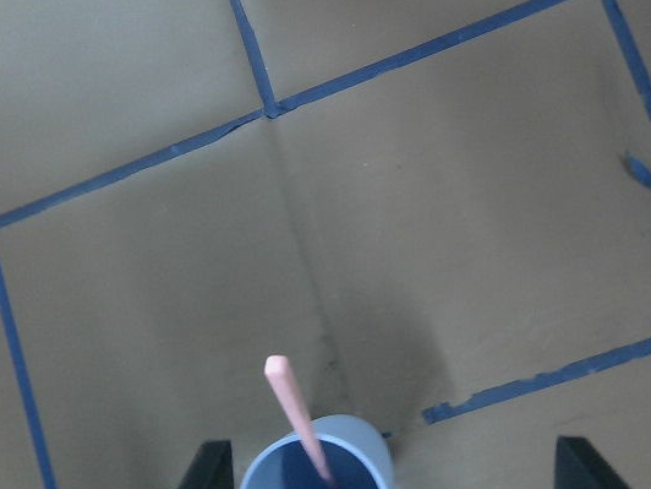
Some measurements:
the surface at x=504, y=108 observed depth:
39.4cm
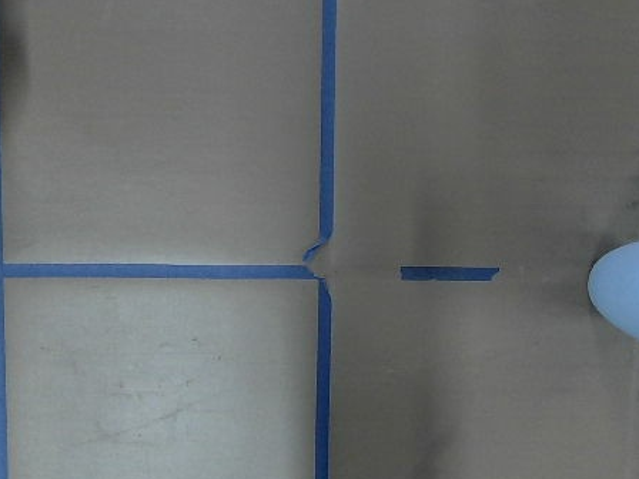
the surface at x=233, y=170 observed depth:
48.2cm
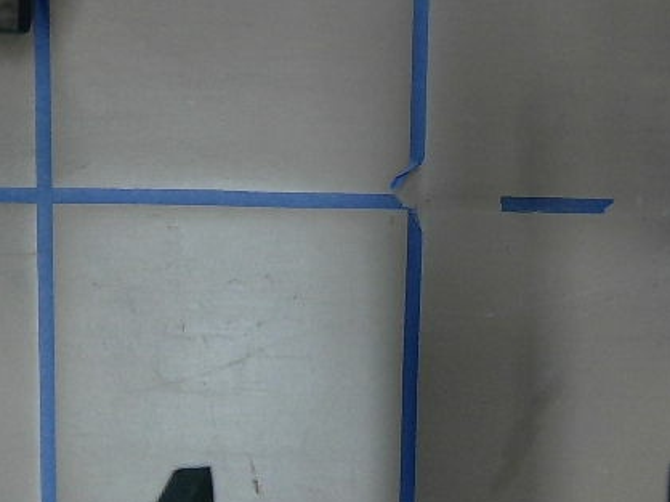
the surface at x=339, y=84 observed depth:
47.2cm
